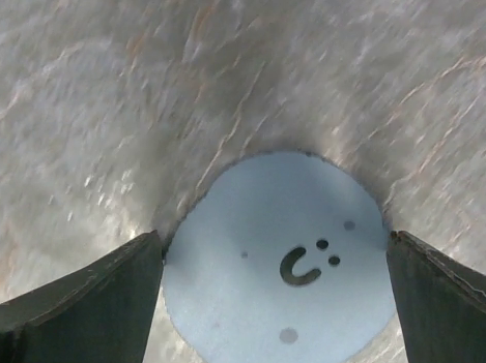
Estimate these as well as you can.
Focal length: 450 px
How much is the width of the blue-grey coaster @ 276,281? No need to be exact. 9 centimeters
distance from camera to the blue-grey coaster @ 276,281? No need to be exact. 16 centimeters
